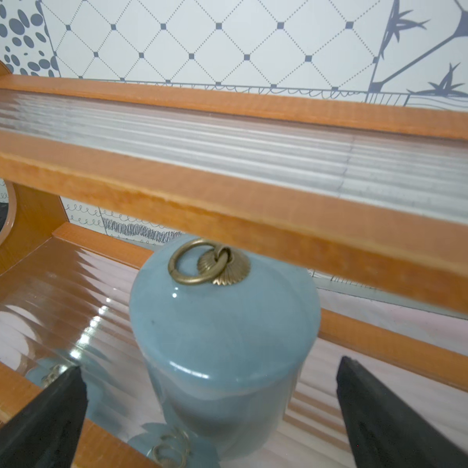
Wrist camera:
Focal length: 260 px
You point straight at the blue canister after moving 0.006 m right and 0.017 m up.
